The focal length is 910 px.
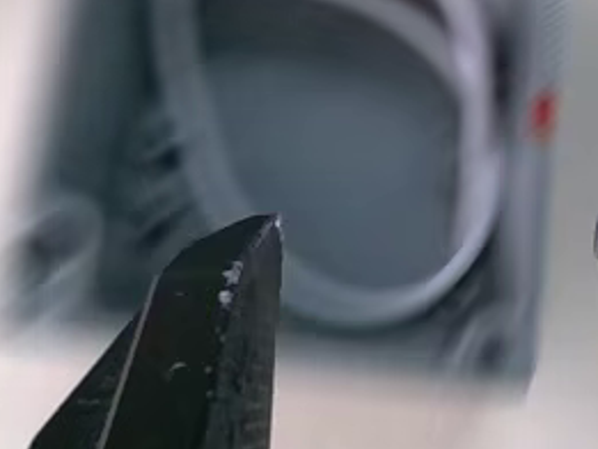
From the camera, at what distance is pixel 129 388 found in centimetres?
6.8

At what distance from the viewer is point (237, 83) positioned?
164 mm

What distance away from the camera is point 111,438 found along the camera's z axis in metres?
0.064

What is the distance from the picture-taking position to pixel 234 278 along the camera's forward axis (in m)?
0.077

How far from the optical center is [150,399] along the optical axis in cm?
6.6

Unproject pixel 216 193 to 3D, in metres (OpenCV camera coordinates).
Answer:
(-0.014, -0.006, 0.159)

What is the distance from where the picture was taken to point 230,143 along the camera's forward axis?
0.162 meters

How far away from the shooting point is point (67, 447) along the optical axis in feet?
0.215

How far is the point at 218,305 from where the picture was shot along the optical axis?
74 millimetres

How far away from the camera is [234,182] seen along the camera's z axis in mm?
160
